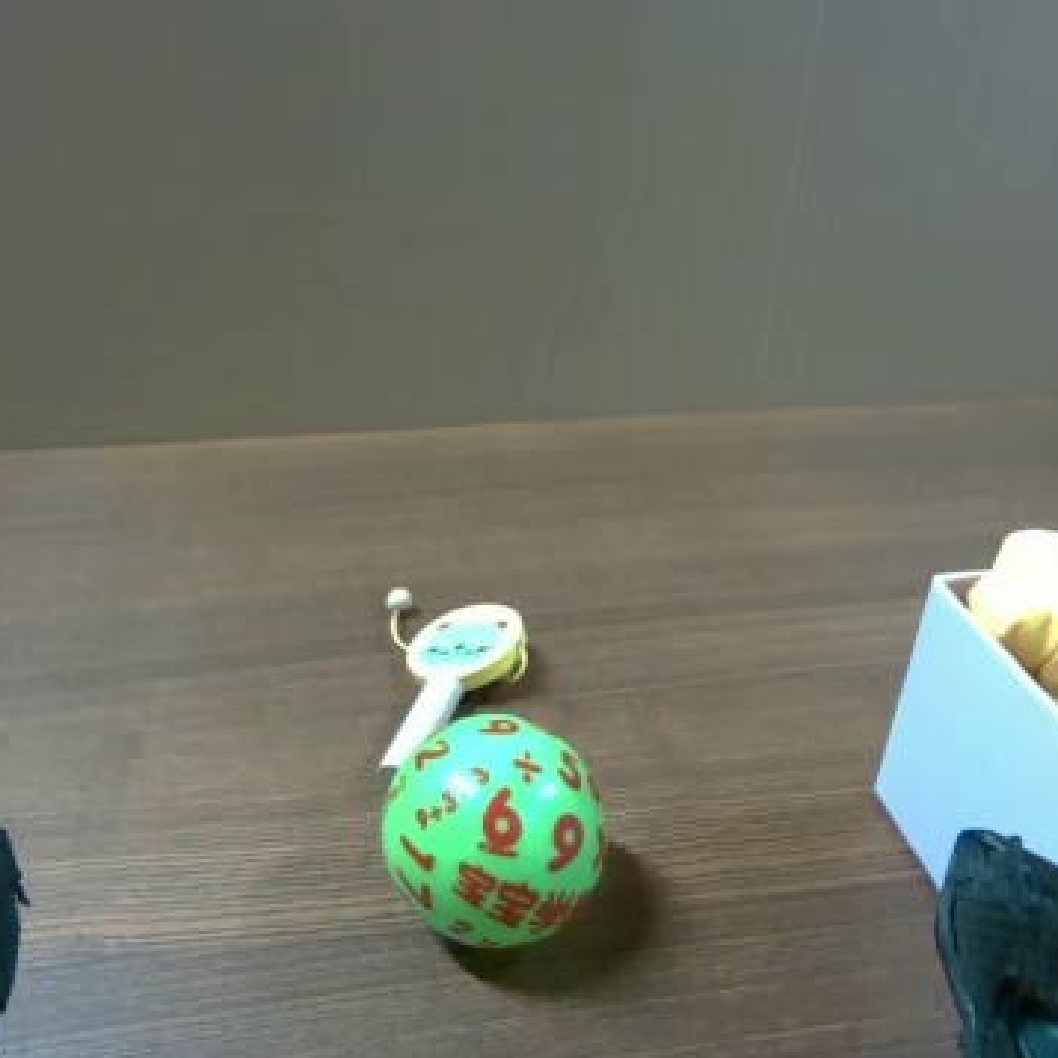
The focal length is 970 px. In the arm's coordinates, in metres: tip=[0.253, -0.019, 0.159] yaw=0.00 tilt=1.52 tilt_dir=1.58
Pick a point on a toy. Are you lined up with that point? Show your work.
Toy: pixel (493, 804)
Where the gripper would land if it went straight down: below the picture
Error right in the picture ≈ 0.001 m
Error up in the picture ≈ 0.124 m
Picture right, in the arm's axes = (cos(yaw), sin(yaw)) = (cos(0.00), sin(0.00)) = (1.000, 0.000)
Picture up, in the arm's axes = (-sin(yaw), cos(yaw)) = (0.000, 1.000)
Move = error right × picture right + error up × picture up = 0.001 × (1.000, 0.000) + 0.124 × (0.000, 1.000) = (0.001, 0.124) m
New position = tip + move = (0.253, -0.019) + (0.001, 0.124) = (0.254, 0.105) m
Distance to move = √(0.001² + 0.124²) = 0.124 m
Lined up (within 0.02 m)? 0.124 ≥ 0.02, so no
